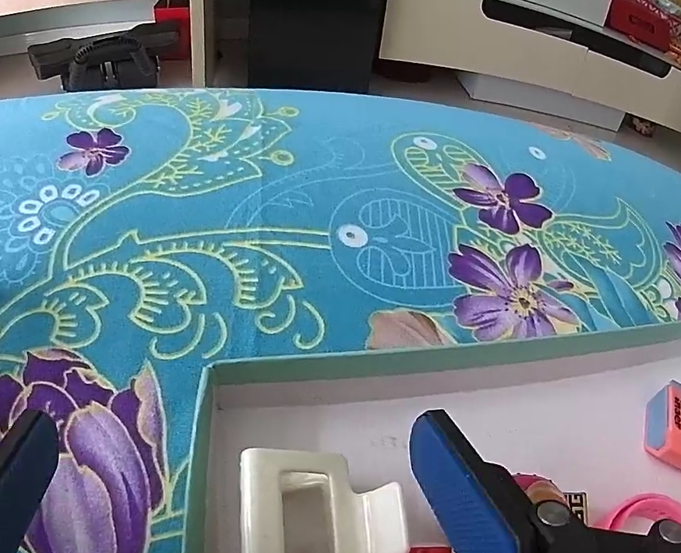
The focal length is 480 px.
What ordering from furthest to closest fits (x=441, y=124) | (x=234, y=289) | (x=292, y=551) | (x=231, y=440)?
1. (x=441, y=124)
2. (x=234, y=289)
3. (x=231, y=440)
4. (x=292, y=551)

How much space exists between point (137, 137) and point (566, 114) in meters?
1.529

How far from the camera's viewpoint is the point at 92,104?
0.282 m

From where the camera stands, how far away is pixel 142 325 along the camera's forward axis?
0.188 meters

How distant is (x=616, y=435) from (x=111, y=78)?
1146 millimetres

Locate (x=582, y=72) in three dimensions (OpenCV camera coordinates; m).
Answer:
(0.781, -0.611, 1.248)

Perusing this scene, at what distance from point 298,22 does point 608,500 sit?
1.162 m

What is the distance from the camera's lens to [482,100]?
4.495ft

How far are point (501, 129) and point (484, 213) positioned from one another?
104mm

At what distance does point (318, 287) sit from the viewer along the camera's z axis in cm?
21.6

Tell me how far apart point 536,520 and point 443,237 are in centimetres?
18.7

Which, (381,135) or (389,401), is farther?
(381,135)

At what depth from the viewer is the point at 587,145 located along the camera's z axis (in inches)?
13.86

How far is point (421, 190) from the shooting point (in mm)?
271

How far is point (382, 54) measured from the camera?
3.854 feet

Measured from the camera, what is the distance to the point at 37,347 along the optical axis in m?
0.169

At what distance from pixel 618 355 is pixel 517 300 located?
0.061m

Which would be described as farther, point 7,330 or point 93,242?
point 93,242

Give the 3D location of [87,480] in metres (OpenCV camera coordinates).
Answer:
(-0.088, 0.075, 0.143)

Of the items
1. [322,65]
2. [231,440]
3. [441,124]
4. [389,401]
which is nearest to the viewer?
[231,440]

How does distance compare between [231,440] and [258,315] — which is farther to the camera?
[258,315]

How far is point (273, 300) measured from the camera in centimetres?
20.8

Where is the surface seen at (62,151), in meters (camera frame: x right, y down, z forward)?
(-0.163, -0.078, 0.245)
